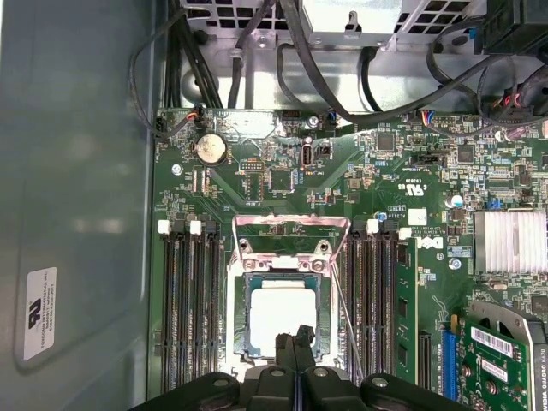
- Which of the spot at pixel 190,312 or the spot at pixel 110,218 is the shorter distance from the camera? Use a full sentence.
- Depth-wise, of the spot at pixel 190,312 and the spot at pixel 110,218, the nearer is the spot at pixel 110,218.
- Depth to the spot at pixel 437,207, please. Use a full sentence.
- The depth of the spot at pixel 437,207 is 241 mm.
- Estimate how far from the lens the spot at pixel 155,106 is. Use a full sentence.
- Measured from the camera, the spot at pixel 155,106 is 239 mm away.
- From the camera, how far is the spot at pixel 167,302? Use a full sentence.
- Seen from the camera, the spot at pixel 167,302 lies at a depth of 229 mm.
